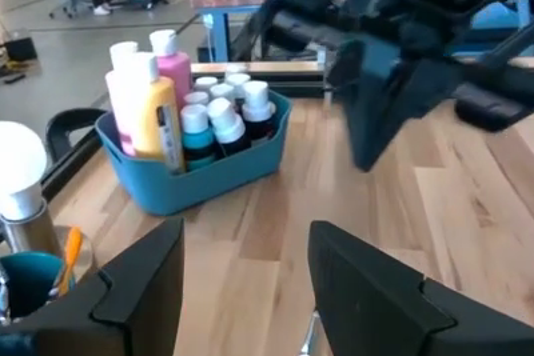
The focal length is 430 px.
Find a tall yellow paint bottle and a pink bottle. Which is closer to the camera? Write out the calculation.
Tall yellow paint bottle: at (156, 135), depth ~ 41.5 cm
Pink bottle: at (174, 62), depth ~ 45.9 cm
Depths: 41.5 < 45.9
Answer: tall yellow paint bottle
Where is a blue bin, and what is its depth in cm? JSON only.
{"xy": [164, 192], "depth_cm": 43.4}
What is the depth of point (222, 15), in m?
1.701
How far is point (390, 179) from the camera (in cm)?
47.7
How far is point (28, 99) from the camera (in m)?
3.388
